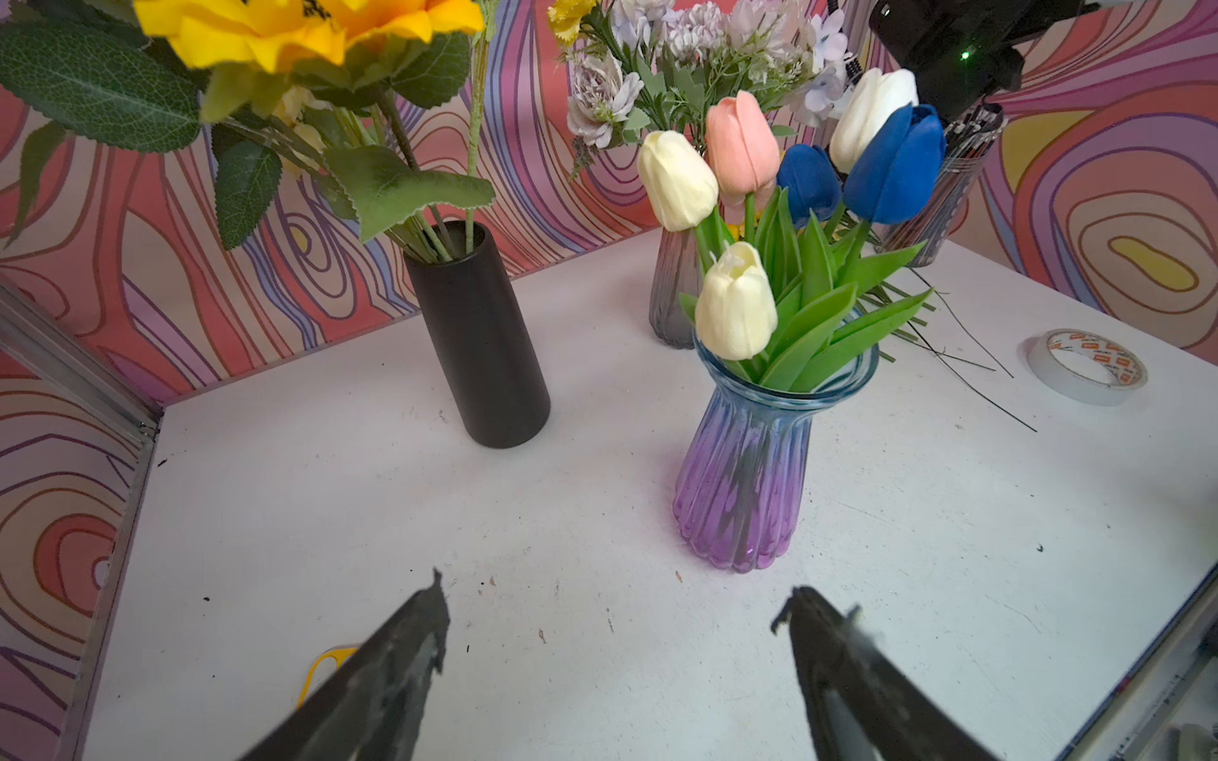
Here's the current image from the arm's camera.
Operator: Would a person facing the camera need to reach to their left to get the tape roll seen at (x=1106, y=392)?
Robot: yes
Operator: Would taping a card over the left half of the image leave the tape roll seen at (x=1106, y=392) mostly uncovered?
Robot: yes
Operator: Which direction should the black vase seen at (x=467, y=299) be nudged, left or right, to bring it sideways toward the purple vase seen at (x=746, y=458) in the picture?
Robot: right
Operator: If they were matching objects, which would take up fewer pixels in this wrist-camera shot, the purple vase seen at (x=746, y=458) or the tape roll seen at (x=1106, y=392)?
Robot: the tape roll
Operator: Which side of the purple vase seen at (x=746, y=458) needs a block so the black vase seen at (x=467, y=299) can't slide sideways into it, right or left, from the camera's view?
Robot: left
